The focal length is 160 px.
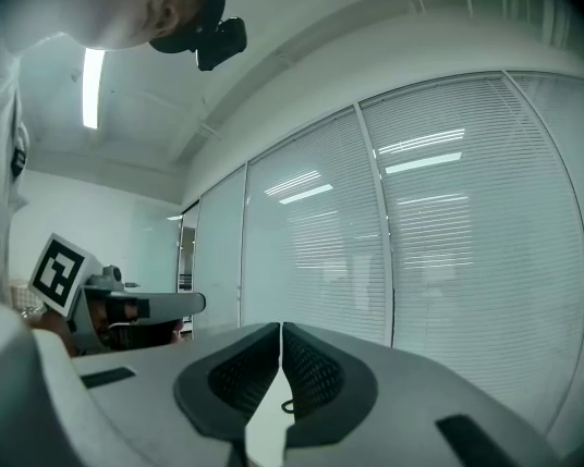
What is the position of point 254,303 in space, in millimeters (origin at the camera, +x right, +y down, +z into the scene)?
(-279, 517, 1137)

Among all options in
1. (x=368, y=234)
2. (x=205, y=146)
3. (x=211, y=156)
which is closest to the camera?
(x=368, y=234)

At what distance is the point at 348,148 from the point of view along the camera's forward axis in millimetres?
913

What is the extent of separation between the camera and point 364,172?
0.830 m

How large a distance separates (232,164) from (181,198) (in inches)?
71.89

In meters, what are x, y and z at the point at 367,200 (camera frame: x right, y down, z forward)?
(0.385, -0.170, 0.797)

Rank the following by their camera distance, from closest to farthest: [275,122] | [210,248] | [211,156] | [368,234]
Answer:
[368,234] → [275,122] → [210,248] → [211,156]

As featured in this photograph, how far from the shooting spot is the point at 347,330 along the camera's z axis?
727 mm

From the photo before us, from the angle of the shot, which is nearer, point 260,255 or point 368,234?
point 368,234

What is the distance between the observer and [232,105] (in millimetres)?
2003

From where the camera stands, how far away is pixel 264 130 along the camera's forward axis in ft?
4.788

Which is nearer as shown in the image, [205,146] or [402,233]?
[402,233]

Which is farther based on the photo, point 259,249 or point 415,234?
point 259,249

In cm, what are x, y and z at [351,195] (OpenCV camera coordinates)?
(31.9, -20.8, 85.7)

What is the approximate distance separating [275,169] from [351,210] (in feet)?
2.407

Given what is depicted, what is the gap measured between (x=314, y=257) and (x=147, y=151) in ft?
11.866

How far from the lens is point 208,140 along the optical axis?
2.480 metres

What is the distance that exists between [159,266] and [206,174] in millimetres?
1747

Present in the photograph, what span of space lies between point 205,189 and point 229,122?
106.0 cm

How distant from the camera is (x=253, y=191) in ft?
4.548

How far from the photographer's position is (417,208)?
638mm

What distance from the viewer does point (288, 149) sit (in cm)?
123.2

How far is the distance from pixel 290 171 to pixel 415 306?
3.628ft
